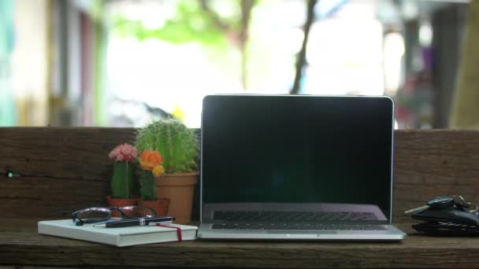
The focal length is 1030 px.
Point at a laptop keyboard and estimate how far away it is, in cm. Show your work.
Position in the image: (295, 226)
Edges: (213, 226), (384, 229)
Span in pixels = sqrt((384 - 213)^2 + (229 - 226)^2) = 171 px
Real span: about 26.7 cm
Distance from the camera = focal length * real span / span in pixels = 1030 * 26.7 / 171 = 160.8 cm
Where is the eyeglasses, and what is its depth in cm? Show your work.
Position in the image: (108, 212)
Edges: (72, 216), (154, 210)
Span in pixels = sqrt((154 - 72)^2 + (216 - 210)^2) = 82 px
Real span: about 13.2 cm
Distance from the camera = focal length * real span / span in pixels = 1030 * 13.2 / 82 = 165.8 cm
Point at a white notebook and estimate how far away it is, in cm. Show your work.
Position in the image: (116, 232)
Edges: (38, 229), (194, 237)
Span in pixels = sqrt((194 - 38)^2 + (237 - 229)^2) = 156 px
Real span: about 22.9 cm
Distance from the camera = focal length * real span / span in pixels = 1030 * 22.9 / 156 = 151.2 cm
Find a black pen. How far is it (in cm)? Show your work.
Position in the image: (137, 222)
Edges: (93, 226), (174, 219)
Span in pixels = sqrt((174 - 93)^2 + (226 - 219)^2) = 81 px
Real span: about 12.3 cm
Distance from the camera = focal length * real span / span in pixels = 1030 * 12.3 / 81 = 156.4 cm
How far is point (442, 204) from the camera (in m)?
1.60
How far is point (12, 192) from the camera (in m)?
1.81
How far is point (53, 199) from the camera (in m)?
1.80
